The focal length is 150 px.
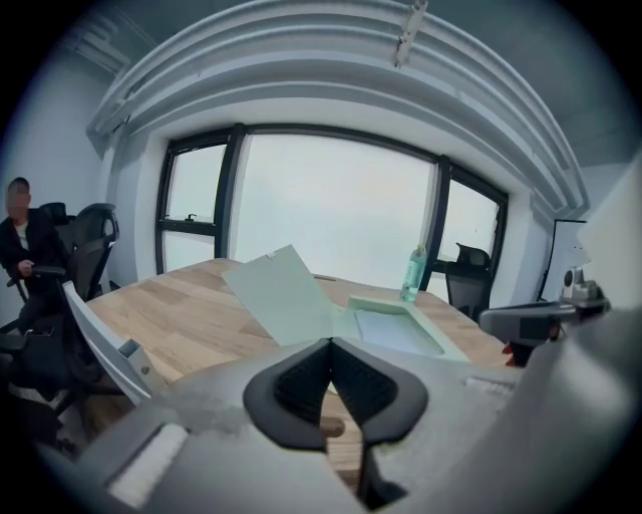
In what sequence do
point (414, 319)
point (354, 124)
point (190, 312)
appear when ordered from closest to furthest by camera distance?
point (190, 312) → point (414, 319) → point (354, 124)

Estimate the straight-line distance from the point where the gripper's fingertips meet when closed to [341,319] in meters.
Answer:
0.339

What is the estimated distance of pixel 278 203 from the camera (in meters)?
1.086

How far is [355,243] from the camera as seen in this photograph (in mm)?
1109

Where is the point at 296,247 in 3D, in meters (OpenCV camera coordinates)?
(-0.209, -0.093, 1.140)

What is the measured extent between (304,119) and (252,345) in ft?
4.363

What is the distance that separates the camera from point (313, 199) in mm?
1067

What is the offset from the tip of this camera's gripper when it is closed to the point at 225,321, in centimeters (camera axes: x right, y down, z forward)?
(-25.5, 10.3, 21.4)

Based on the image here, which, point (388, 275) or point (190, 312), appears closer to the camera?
point (190, 312)

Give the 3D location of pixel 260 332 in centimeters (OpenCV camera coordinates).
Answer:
(-15.0, 17.4, 32.2)

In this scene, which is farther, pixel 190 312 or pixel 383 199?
pixel 383 199

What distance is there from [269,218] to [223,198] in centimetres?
40.5

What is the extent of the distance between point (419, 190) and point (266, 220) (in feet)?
4.019

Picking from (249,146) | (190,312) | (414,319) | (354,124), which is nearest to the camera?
(190,312)

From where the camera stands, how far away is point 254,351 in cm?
26.1

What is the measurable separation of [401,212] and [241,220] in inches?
50.01

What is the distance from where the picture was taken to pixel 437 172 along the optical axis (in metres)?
0.920

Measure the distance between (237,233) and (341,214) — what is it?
86.2 centimetres

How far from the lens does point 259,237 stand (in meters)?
1.143

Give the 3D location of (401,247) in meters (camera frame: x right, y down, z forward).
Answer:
(0.604, -0.094, 1.093)

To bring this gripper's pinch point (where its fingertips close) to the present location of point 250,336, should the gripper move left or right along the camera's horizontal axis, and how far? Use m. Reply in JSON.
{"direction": "left", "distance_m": 0.174}

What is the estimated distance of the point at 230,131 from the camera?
0.918m

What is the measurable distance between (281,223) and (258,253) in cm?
31.3

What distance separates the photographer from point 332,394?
20.0 centimetres

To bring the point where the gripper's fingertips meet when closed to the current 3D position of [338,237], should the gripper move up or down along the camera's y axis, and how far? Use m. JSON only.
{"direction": "up", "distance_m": 0.218}

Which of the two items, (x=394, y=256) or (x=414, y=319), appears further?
(x=394, y=256)

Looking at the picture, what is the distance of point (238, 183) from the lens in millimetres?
1060
